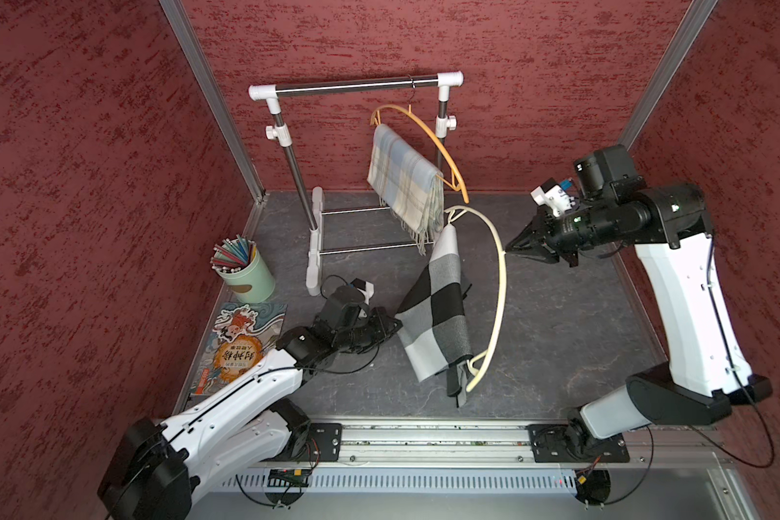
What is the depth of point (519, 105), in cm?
100.7
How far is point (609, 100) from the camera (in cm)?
99.6
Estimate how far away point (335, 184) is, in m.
1.245
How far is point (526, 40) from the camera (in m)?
0.867
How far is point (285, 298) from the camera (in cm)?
97.5
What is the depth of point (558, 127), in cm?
107.2
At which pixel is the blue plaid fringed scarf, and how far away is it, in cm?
(402, 179), 92.0 cm
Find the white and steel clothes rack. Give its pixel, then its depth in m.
(311, 204), 1.153 m
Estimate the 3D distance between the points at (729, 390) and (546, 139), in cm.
84.6
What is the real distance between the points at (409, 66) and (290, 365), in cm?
75.6
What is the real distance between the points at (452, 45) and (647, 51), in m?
0.498
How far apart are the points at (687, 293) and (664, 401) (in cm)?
15.0
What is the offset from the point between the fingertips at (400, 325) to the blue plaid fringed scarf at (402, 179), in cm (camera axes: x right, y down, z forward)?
0.1, -34.6, 12.4
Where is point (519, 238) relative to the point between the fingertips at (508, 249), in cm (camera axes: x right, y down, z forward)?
1.3, -2.0, -2.0
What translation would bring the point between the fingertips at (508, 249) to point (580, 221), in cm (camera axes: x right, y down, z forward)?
7.1, -4.9, -11.5
